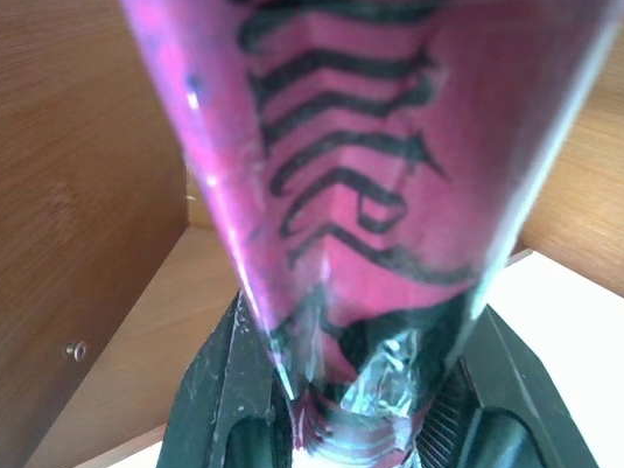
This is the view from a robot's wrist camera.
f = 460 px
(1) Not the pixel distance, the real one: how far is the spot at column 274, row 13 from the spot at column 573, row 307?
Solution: approx. 14.2 inches
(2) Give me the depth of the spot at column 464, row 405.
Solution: approx. 2.5 inches
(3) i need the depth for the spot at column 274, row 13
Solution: approx. 1.6 inches
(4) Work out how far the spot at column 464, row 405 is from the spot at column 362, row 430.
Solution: approx. 0.6 inches
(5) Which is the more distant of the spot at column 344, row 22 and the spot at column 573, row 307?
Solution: the spot at column 573, row 307
